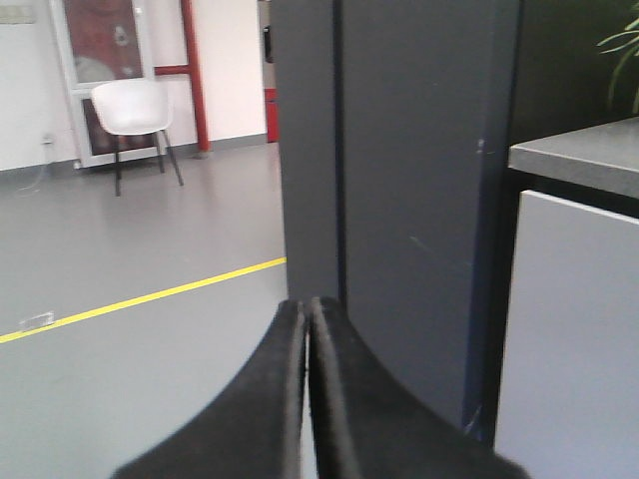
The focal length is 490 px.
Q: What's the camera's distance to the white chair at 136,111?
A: 3.57 metres
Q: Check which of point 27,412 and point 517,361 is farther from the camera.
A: point 27,412
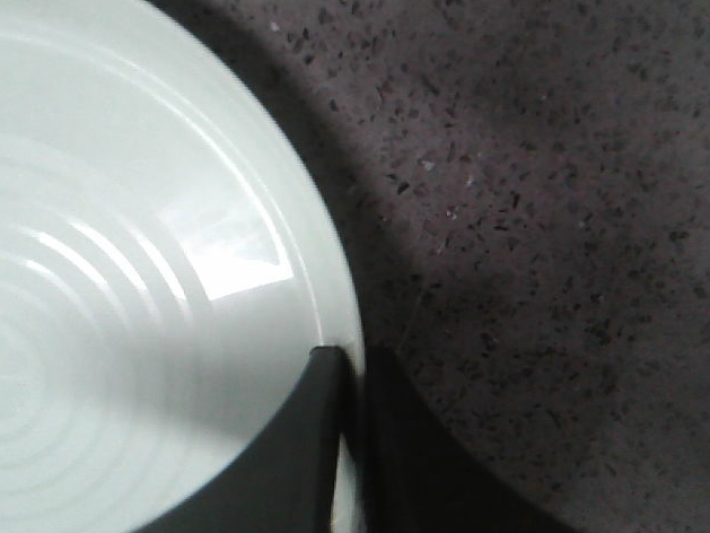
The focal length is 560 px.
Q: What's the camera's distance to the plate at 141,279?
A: 0.14 metres
